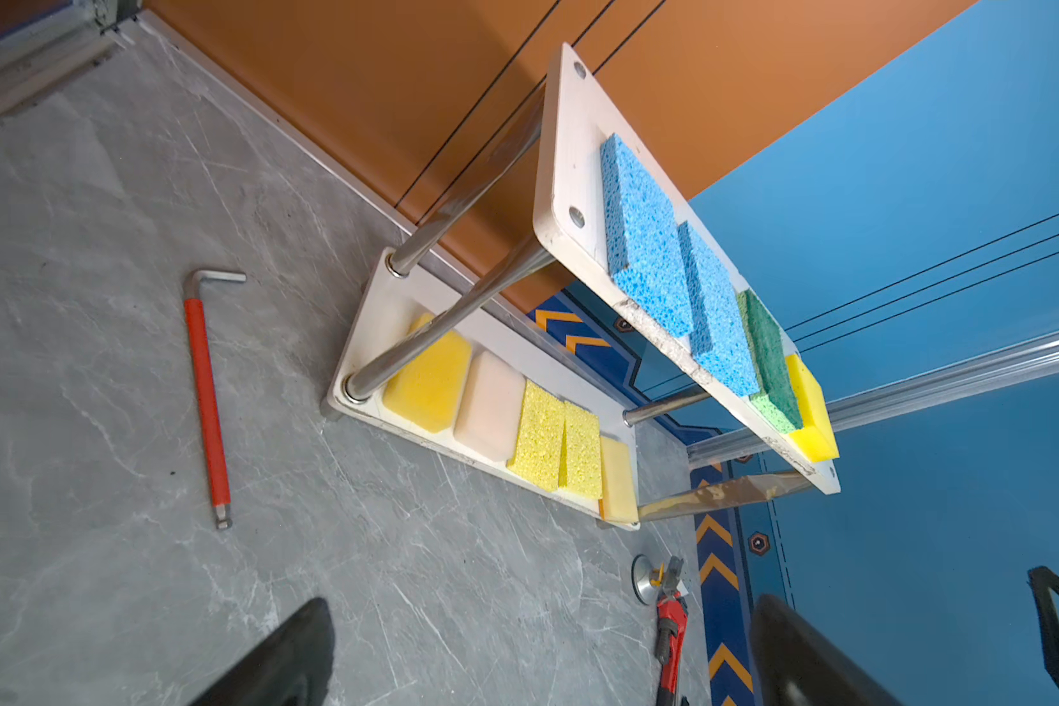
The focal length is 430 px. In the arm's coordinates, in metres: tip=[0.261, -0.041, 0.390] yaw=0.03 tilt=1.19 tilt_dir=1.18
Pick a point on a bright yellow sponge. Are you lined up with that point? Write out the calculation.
Bright yellow sponge: pixel (420, 394)
Going straight down, the gripper lands at: (178, 649)
Error right in the picture ≈ 0.113 m
Error up in the picture ≈ 0.210 m
Picture right, in the arm's axes = (cos(yaw), sin(yaw)) = (cos(0.03), sin(0.03)) = (1.000, 0.030)
Picture up, in the arm's axes = (-sin(yaw), cos(yaw)) = (-0.030, 1.000)
Move = error right × picture right + error up × picture up = 0.113 × (1.000, 0.030) + 0.210 × (-0.030, 1.000) = (0.107, 0.213) m
Goal = tip + move = (0.261, -0.041) + (0.107, 0.213) = (0.368, 0.172) m
Length of the move = √(0.107² + 0.213²) = 0.238 m
Lined up (within 0.02 m)? 0.238 ≥ 0.02, so no
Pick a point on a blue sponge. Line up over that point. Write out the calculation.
Blue sponge: pixel (642, 237)
Going straight down, the gripper lands at: (178, 649)
Error right in the picture ≈ 0.104 m
Error up in the picture ≈ 0.204 m
Picture right, in the arm's axes = (cos(yaw), sin(yaw)) = (cos(0.03), sin(0.03)) = (1.000, 0.030)
Picture up, in the arm's axes = (-sin(yaw), cos(yaw)) = (-0.030, 1.000)
Move = error right × picture right + error up × picture up = 0.104 × (1.000, 0.030) + 0.204 × (-0.030, 1.000) = (0.098, 0.207) m
Goal = tip + move = (0.261, -0.041) + (0.098, 0.207) = (0.359, 0.166) m
Length of the move = √(0.098² + 0.207²) = 0.229 m
Lined up to begin with (within 0.02 m)? 0.229 ≥ 0.02, so no
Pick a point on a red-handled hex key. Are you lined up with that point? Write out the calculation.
Red-handled hex key: pixel (195, 315)
Going straight down, the gripper lands at: (178, 649)
Error right in the picture ≈ -0.077 m (measured parallel to the ground, though from here the point appears right of the landing spot)
Error up in the picture ≈ 0.245 m
Picture right, in the arm's axes = (cos(yaw), sin(yaw)) = (cos(0.03), sin(0.03)) = (1.000, 0.030)
Picture up, in the arm's axes = (-sin(yaw), cos(yaw)) = (-0.030, 1.000)
Move = error right × picture right + error up × picture up = -0.077 × (1.000, 0.030) + 0.245 × (-0.030, 1.000) = (-0.084, 0.243) m
Goal = tip + move = (0.261, -0.041) + (-0.084, 0.243) = (0.177, 0.202) m
Length of the move = √((-0.084)² + 0.243²) = 0.257 m
Lined up (within 0.02 m)? 0.257 ≥ 0.02, so no
